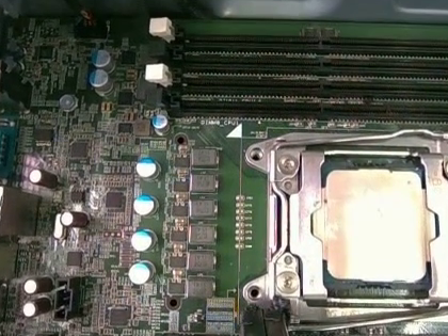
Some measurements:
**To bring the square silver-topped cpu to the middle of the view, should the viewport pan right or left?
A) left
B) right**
B

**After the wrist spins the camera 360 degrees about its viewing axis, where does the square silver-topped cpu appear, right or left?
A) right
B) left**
A

